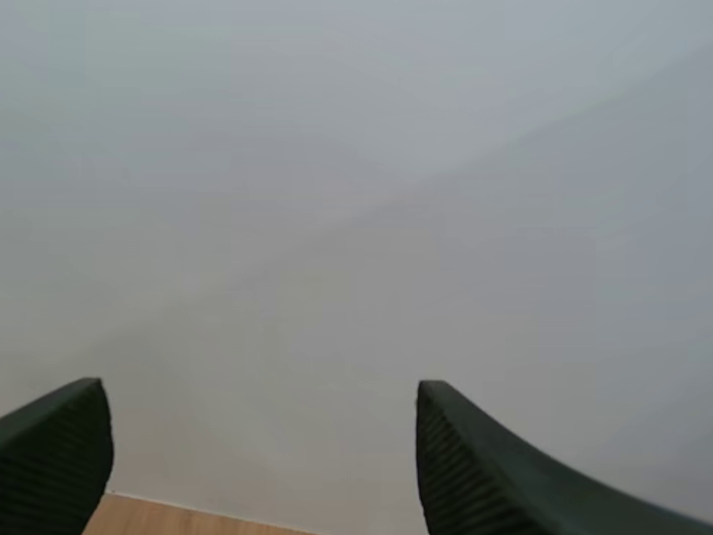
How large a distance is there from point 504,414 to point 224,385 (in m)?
0.219

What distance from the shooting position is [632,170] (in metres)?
0.338

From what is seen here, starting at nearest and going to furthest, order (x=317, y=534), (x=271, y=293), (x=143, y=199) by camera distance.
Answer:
(x=143, y=199) → (x=271, y=293) → (x=317, y=534)

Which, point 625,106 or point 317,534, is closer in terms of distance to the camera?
point 625,106

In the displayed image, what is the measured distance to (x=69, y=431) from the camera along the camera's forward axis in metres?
0.096

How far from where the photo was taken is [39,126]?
0.341 meters

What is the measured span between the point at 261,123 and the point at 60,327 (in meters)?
0.237

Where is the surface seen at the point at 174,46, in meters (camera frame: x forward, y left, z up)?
(0.314, 0.107, 0.130)

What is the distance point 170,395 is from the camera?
44.7 cm

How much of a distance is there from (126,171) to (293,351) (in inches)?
6.89

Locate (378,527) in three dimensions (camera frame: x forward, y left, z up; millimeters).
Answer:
(498, -19, -232)

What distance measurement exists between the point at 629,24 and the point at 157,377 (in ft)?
1.319

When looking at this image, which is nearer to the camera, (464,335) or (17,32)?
(17,32)

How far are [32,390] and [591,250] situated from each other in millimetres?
451

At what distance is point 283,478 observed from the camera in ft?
1.578

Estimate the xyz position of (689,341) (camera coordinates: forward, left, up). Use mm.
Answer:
(394, -230, -51)

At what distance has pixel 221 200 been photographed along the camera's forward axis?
36.0 centimetres

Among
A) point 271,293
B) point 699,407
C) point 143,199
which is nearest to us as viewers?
point 143,199

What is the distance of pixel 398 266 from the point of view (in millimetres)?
376

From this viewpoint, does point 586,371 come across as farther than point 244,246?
Yes

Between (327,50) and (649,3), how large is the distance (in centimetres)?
17.3

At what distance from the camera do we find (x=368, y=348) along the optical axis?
0.411 m

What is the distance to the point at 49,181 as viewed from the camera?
1.181 ft
